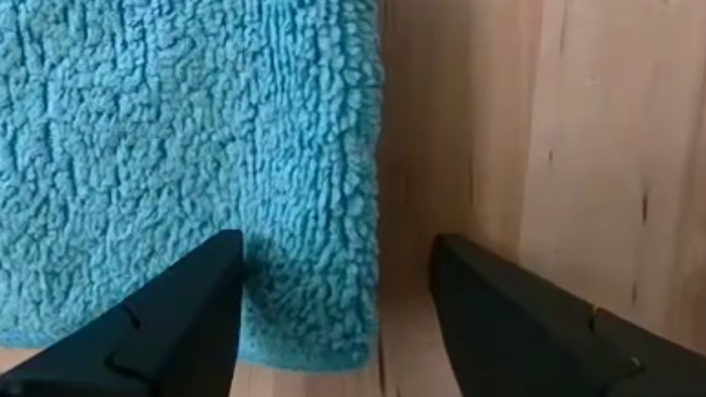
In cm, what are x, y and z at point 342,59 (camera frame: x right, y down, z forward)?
(-0.2, -2.2, 9.4)

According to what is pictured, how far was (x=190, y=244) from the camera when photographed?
108mm

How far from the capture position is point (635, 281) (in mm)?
107

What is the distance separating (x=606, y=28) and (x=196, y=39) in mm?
69

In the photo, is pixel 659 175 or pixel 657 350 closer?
pixel 657 350

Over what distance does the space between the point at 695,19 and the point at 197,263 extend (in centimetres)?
8.7

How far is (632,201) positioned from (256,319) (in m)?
0.067

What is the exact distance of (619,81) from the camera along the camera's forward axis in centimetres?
10.0

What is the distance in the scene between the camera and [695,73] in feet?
0.326

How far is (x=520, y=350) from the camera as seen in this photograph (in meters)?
0.077

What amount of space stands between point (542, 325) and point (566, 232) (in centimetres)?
3.7

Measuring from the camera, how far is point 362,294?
0.333ft

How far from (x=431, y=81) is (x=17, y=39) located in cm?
7.7

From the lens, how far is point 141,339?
0.063 metres

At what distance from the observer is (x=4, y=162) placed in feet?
0.353

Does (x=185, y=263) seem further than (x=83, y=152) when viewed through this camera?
No

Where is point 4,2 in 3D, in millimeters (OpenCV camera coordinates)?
(-65, -37, 102)

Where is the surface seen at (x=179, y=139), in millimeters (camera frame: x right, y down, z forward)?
(-32, -11, 105)

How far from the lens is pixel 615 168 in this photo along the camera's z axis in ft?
0.339

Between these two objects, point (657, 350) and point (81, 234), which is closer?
point (657, 350)

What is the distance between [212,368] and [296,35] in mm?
53
